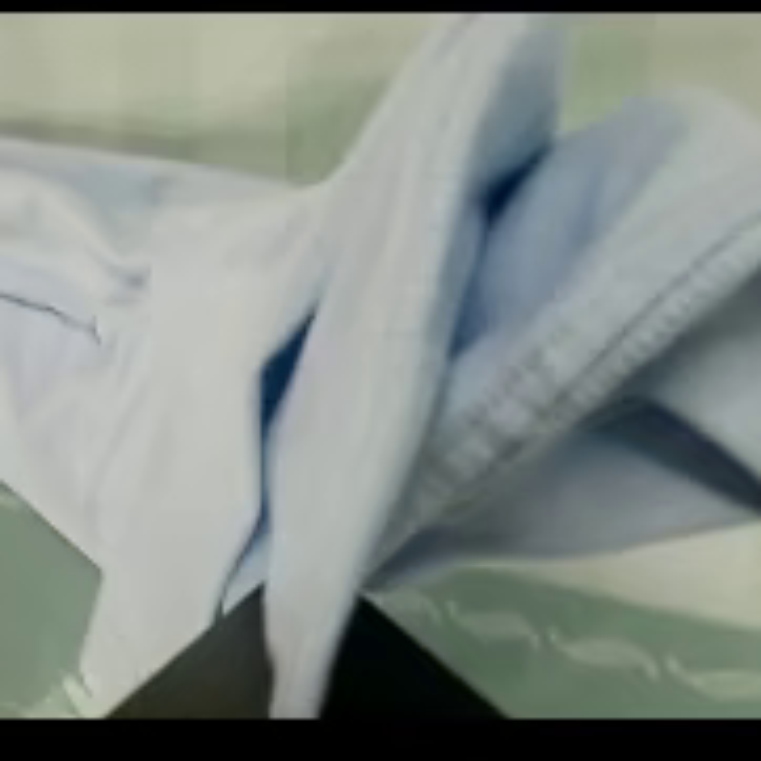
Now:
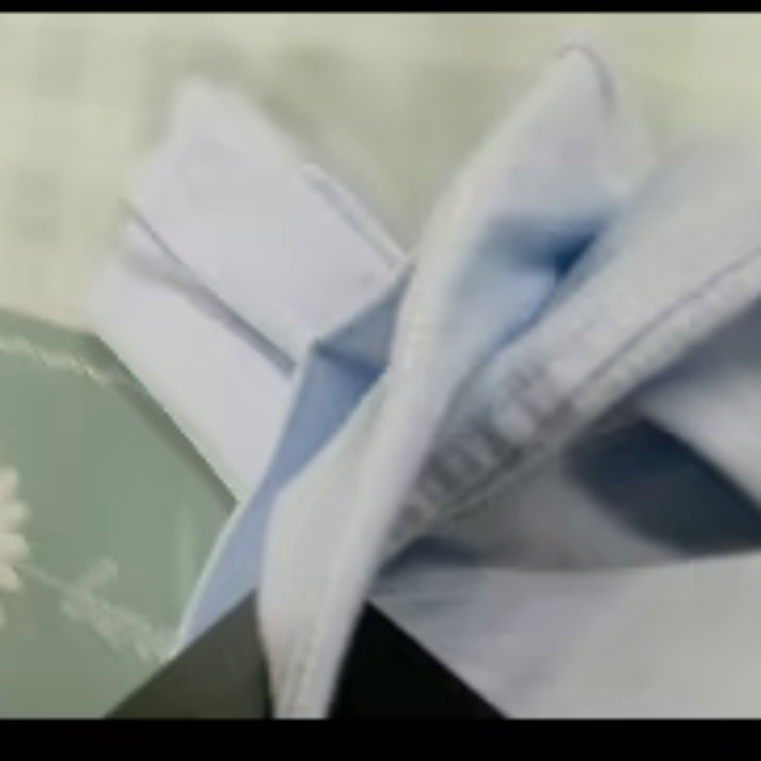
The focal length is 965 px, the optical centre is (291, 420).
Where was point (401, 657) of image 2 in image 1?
on the gripper
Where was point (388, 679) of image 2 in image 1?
on the gripper
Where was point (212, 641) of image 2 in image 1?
on the gripper
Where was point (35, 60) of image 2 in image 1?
out of view
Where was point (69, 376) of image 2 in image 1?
out of view
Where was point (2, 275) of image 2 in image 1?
out of view
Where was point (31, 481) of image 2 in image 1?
out of view
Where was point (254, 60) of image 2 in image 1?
out of view
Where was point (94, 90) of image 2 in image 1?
out of view
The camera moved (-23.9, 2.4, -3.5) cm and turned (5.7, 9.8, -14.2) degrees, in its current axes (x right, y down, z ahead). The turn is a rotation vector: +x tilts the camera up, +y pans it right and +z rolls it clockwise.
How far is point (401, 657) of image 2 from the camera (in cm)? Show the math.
In image 1: it moves with the camera, so can't triangulate
Estimated depth ≈ 15.5 cm
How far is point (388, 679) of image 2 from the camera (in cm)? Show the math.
In image 1: it moves with the camera, so can't triangulate
Estimated depth ≈ 14.5 cm
